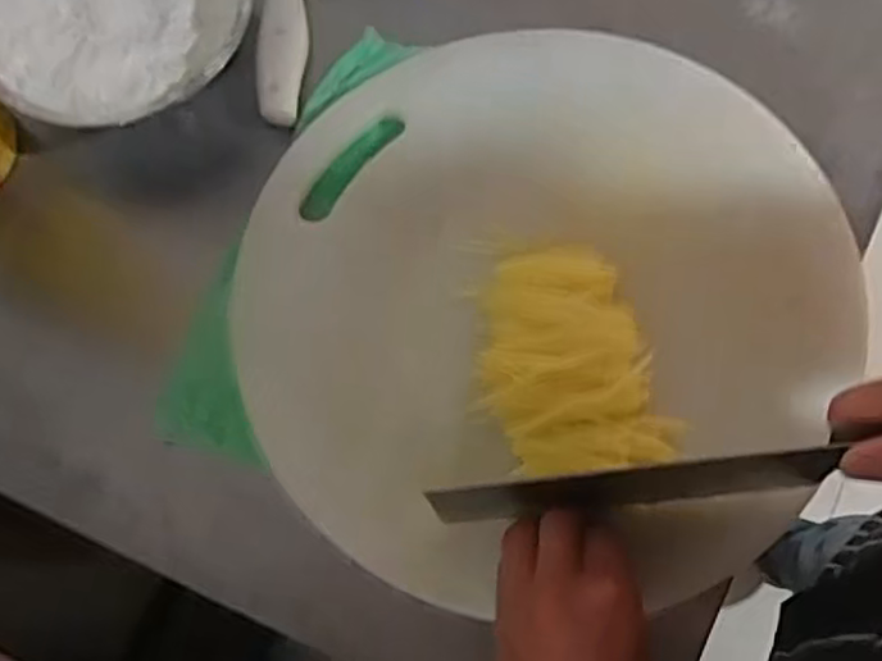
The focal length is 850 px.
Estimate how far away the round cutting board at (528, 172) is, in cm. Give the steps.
Opposite edges: (229, 322), (867, 322)
Physical size ≈ 37.9 cm
Apparent size = 867 − 229 = 638 px
Distance = focal length × physical size ÷ apparent size = 850 × 37.9 ÷ 638 = 50.5 cm
